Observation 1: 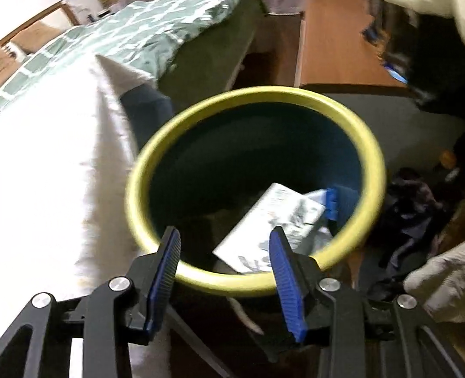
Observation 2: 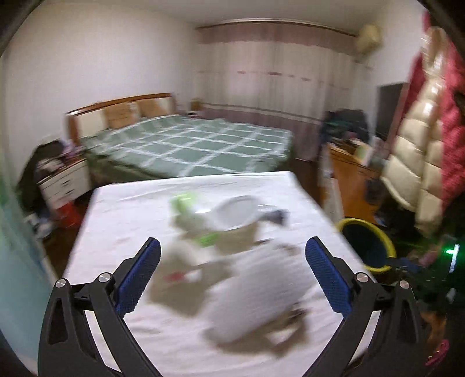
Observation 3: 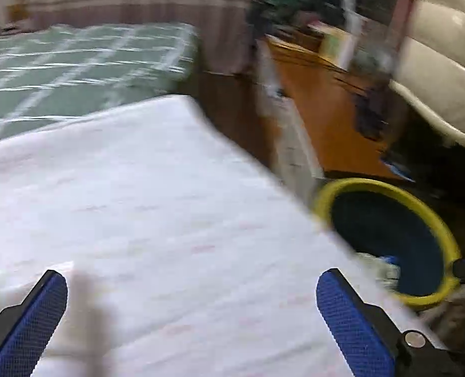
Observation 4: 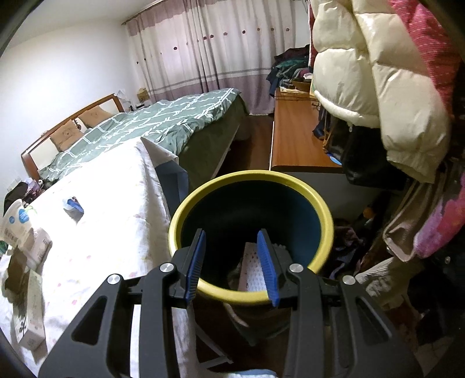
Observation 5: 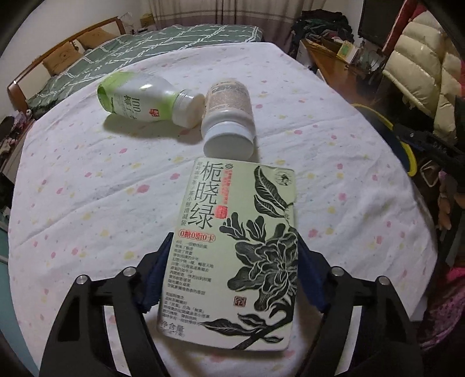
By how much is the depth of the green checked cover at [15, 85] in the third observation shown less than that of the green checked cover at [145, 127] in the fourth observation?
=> 29.7 cm
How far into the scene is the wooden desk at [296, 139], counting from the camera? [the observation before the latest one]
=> 67.4 cm
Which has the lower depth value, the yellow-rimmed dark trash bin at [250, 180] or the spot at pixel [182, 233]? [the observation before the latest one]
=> the spot at pixel [182, 233]
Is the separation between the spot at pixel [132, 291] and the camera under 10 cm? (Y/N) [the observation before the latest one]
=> Y
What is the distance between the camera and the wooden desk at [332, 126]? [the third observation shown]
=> 91.7 cm
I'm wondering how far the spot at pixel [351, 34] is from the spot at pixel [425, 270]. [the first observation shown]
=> 62.6 cm
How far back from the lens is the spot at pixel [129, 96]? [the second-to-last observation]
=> 266.6 cm
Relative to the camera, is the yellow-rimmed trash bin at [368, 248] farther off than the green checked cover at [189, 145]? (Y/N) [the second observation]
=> N
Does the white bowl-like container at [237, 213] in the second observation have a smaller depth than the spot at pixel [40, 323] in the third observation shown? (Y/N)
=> N
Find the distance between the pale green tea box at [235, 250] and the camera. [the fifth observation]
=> 9.1 cm
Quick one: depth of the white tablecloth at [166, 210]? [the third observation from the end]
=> 29.4 cm
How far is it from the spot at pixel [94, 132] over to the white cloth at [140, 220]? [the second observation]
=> 209.4 cm
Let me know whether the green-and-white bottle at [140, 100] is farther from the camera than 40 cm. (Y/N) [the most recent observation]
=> N
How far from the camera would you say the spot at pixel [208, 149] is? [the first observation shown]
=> 32.5 cm
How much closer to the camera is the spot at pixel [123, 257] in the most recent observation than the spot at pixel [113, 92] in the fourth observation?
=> 215.7 cm
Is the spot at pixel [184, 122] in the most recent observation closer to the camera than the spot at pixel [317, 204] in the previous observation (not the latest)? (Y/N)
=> Y
